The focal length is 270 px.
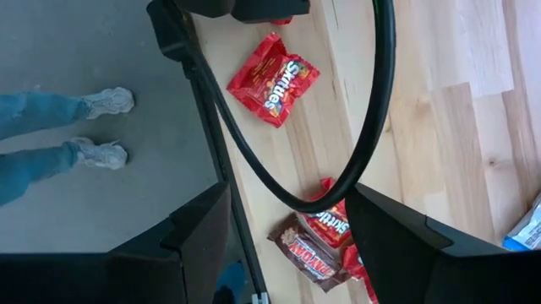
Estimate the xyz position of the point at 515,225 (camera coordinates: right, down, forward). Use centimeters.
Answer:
(28.0, 8.6, 30.8)

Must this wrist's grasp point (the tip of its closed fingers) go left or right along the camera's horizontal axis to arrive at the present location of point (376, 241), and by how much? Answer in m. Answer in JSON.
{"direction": "right", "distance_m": 0.022}

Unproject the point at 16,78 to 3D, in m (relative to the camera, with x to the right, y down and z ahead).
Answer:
(-1.110, -0.317, 1.194)

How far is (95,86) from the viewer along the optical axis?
1174 mm

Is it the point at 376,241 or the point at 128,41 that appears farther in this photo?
the point at 128,41

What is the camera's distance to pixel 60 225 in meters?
1.271

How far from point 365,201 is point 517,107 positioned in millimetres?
318

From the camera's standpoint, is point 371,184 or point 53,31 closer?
point 371,184

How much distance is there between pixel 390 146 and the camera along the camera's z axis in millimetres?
306

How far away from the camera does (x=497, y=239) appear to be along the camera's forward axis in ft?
1.023

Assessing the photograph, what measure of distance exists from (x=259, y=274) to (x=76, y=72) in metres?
1.266

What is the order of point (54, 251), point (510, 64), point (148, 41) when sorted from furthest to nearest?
1. point (54, 251)
2. point (148, 41)
3. point (510, 64)

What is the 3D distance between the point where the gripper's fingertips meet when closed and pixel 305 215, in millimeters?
204

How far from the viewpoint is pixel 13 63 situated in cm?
118.6

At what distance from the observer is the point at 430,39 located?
0.288 meters

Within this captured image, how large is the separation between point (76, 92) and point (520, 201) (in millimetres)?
1456

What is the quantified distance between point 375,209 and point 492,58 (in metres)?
0.312

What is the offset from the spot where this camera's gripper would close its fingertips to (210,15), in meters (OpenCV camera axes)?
(-0.043, -0.093, 0.041)

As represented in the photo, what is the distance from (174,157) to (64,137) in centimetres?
51.1

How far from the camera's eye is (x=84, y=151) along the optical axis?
1.118 meters

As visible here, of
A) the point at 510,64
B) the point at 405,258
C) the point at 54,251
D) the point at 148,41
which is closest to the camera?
the point at 405,258

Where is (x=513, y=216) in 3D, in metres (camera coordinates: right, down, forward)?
(0.277, 0.075, 0.307)

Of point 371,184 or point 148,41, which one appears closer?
point 371,184

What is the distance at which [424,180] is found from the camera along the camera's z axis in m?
0.309

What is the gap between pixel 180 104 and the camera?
3.793ft

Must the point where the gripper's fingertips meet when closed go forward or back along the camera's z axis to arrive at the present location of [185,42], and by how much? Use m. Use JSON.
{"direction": "forward", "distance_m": 0.144}

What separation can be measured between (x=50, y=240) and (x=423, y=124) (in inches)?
63.92
